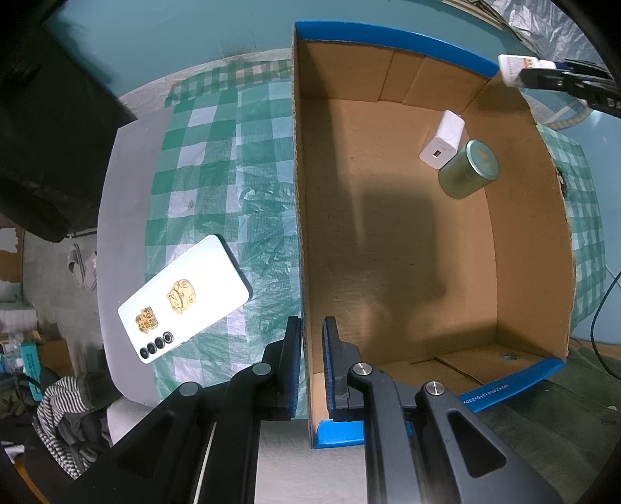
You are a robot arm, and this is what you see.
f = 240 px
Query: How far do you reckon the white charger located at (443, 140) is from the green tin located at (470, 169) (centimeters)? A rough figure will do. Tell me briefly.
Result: About 4 centimetres.
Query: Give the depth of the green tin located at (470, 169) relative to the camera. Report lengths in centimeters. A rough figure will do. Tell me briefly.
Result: Looks like 17 centimetres.
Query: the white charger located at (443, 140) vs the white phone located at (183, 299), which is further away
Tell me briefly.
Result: The white phone, I'd say.
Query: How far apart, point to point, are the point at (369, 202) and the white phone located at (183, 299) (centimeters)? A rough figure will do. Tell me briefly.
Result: Around 21 centimetres.
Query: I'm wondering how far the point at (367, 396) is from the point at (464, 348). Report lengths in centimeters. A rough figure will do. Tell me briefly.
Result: roughly 21 centimetres
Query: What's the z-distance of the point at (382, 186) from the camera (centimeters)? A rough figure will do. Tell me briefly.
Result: Maybe 22 centimetres.
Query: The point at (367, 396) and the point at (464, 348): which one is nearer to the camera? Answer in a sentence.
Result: The point at (367, 396) sits closer.
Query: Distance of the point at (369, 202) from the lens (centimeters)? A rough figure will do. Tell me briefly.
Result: Roughly 22 centimetres.
